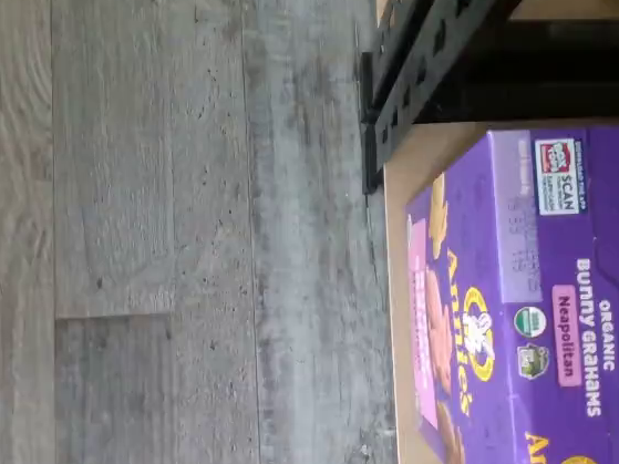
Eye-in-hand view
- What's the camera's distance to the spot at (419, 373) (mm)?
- Approx. 375 millimeters.
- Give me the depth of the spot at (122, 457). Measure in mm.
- Approx. 466 millimeters.
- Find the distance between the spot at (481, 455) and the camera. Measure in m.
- Approx. 0.252 meters.
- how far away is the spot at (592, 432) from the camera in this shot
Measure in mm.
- Approx. 212 millimeters.
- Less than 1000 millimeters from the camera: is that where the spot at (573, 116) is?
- Yes.
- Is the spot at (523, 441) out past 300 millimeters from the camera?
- No.
